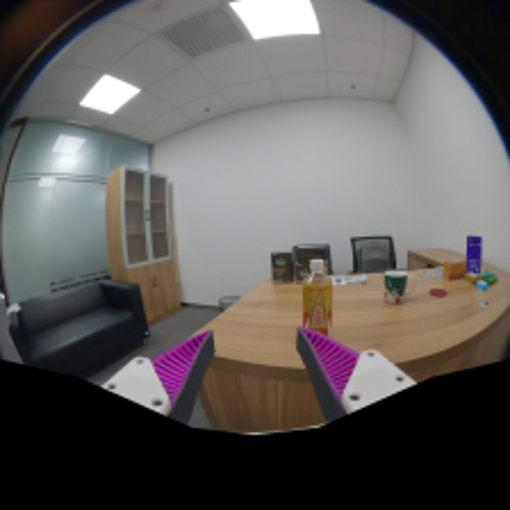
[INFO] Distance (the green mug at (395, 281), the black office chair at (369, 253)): 1052 mm
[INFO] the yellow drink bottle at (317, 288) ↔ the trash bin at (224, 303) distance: 1795 mm
